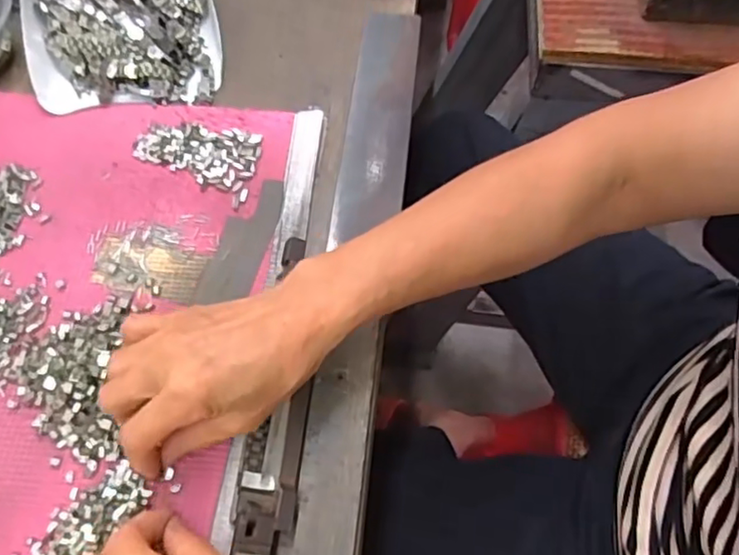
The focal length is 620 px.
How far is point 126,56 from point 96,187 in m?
0.111

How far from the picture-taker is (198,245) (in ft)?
1.411

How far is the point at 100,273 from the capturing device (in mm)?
419

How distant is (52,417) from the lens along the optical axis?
37.4cm

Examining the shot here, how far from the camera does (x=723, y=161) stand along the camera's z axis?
334 millimetres

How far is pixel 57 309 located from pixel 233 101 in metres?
0.204

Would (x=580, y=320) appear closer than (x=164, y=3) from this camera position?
No

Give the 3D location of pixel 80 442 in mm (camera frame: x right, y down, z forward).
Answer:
(-170, 95, 370)

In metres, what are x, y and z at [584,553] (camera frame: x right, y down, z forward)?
(0.159, 0.204, 0.491)

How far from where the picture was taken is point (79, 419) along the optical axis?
1.219ft

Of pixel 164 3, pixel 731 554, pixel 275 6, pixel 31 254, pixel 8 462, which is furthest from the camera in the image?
pixel 275 6

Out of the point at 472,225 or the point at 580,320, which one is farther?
the point at 580,320

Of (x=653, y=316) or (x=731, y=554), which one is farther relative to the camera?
(x=653, y=316)

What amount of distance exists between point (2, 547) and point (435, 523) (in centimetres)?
31.5

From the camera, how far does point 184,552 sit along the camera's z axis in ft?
1.055

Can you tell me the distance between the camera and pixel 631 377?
0.543 metres

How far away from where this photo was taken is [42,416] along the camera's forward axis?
37.6 cm

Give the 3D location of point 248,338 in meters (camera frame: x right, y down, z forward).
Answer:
(-0.064, 0.031, 0.328)

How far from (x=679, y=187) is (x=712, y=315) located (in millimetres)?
231

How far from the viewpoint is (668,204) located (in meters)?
0.373

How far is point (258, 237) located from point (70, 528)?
0.204 m

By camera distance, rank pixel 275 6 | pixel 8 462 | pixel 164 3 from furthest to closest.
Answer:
pixel 275 6 → pixel 164 3 → pixel 8 462

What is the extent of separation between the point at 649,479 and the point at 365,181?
11.09 inches
